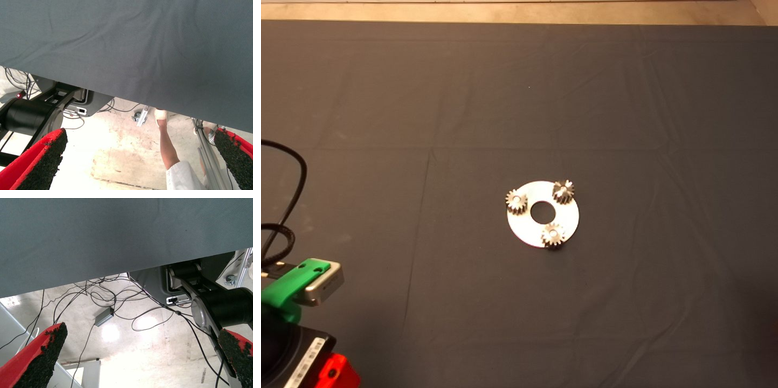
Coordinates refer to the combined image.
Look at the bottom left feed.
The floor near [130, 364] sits 193.4 centimeters from the camera.
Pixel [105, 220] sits 17.6 centimeters from the camera.
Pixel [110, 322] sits 146.1 centimeters from the camera.
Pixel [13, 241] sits 18.2 centimeters from the camera.
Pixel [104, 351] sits 172.9 centimeters from the camera.
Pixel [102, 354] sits 177.0 centimeters from the camera.
